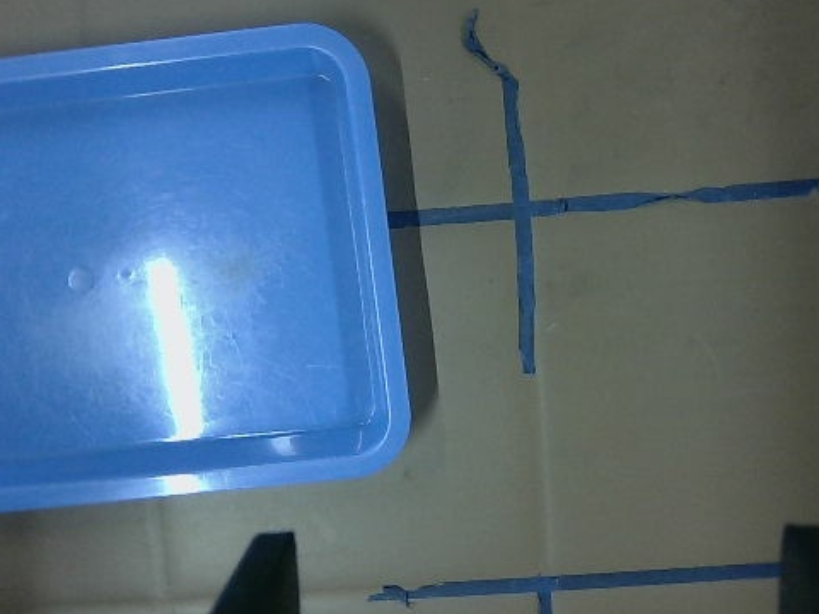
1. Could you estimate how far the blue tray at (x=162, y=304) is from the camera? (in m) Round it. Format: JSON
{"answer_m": 0.49}
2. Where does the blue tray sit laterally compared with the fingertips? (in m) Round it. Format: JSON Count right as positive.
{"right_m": -0.21}
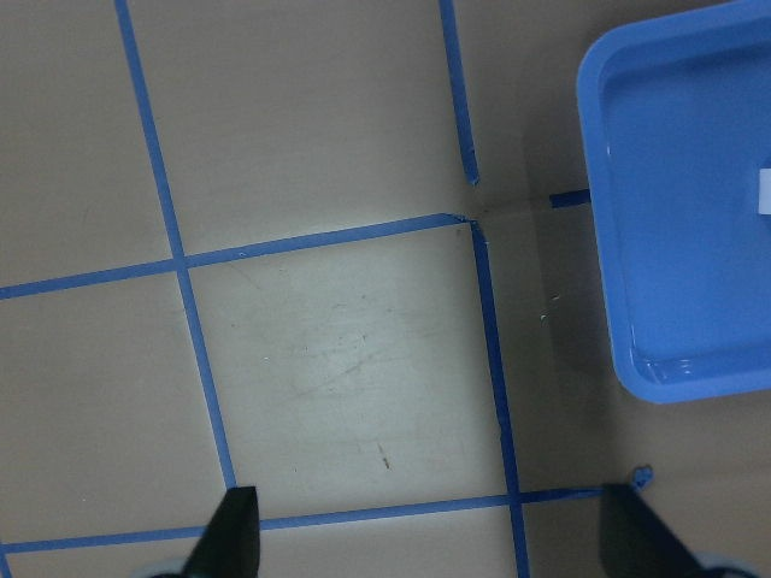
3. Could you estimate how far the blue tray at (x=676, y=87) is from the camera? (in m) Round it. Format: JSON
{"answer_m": 0.40}
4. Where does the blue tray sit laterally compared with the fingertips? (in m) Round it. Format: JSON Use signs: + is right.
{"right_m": 0.19}
